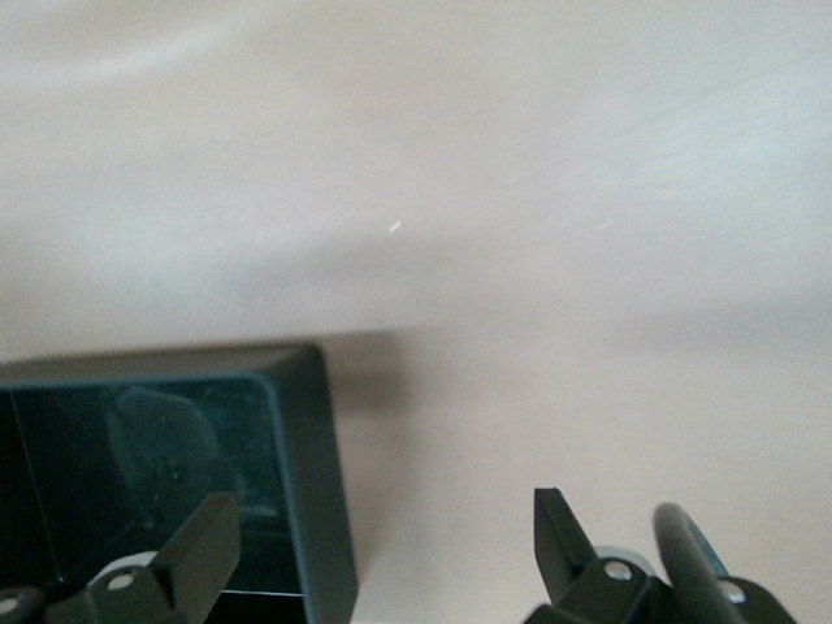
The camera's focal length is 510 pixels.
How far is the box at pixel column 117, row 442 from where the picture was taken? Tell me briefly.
It's 16.5 inches away.
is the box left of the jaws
yes
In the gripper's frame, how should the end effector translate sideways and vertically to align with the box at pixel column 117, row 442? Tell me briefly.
Shift 9.5 inches to the left and 3.1 inches down.
